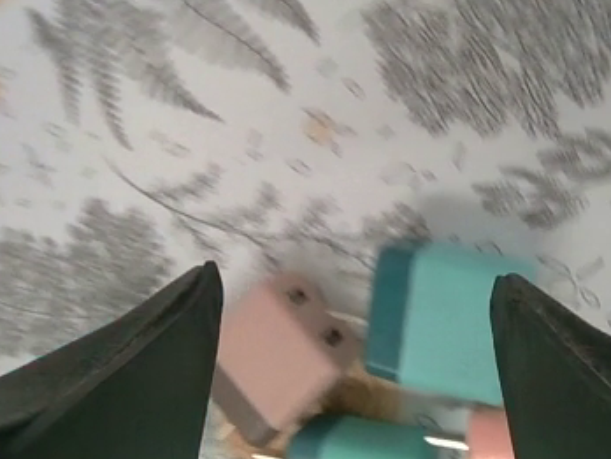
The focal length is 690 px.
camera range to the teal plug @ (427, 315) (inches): 7.8
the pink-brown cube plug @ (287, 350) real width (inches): 1.9
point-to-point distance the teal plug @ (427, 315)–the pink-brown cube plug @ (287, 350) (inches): 1.9
